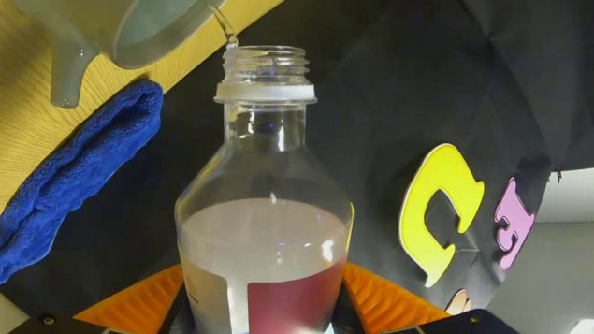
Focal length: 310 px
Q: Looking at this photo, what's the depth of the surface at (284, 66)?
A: ~83 millimetres
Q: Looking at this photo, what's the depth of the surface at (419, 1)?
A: ~526 millimetres
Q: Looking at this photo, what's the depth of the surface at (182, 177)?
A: ~400 millimetres
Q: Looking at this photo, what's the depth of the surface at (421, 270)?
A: ~589 millimetres
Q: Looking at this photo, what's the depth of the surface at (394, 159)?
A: ~536 millimetres
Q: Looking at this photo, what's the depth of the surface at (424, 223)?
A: ~555 millimetres
